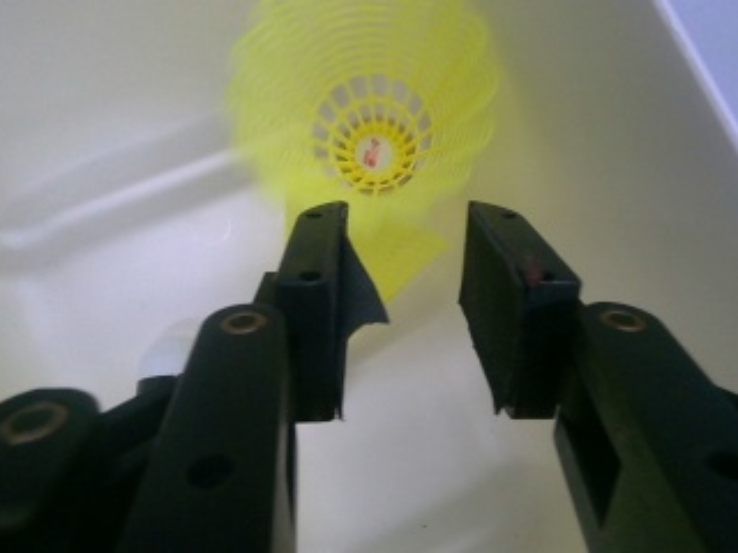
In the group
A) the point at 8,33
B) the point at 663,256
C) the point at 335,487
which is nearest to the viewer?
the point at 8,33

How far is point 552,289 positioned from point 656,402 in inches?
0.97

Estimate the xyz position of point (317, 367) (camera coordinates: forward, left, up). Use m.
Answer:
(0.086, 0.009, -0.016)

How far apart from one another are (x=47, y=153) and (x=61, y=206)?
0.070 ft

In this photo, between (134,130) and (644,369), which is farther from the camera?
(134,130)

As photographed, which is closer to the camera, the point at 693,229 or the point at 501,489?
the point at 501,489

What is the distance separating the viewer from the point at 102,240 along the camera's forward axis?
20.6 cm

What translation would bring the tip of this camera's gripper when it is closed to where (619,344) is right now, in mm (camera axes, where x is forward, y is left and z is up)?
(-36, -29, -14)

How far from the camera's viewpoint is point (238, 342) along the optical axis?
74mm

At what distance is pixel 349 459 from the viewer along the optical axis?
200mm

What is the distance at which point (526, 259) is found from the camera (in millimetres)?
88

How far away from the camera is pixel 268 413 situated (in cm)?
6.1

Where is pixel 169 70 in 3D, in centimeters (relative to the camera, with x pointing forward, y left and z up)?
(18.7, 7.4, 7.7)

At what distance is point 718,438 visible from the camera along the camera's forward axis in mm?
55

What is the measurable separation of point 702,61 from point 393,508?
25.9 centimetres

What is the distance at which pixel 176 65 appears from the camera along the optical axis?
0.186 metres

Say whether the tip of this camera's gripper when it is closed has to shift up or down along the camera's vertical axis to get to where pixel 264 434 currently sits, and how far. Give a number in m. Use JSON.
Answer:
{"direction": "down", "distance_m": 0.023}

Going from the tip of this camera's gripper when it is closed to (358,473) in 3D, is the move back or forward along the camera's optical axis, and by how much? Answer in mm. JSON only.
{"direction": "forward", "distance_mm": 92}

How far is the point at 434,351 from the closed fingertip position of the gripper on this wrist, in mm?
110

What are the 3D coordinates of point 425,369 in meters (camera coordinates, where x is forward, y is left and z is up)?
(0.208, -0.024, -0.039)

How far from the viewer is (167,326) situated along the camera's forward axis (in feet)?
0.662

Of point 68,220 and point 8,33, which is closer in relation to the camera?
point 8,33

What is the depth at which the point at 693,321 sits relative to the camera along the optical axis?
22.4 cm

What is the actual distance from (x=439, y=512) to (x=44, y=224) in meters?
0.196

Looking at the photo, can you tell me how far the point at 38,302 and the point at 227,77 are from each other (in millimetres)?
116

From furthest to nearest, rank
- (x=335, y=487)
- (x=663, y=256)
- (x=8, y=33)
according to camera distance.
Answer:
1. (x=663, y=256)
2. (x=335, y=487)
3. (x=8, y=33)

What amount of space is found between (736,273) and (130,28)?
271mm
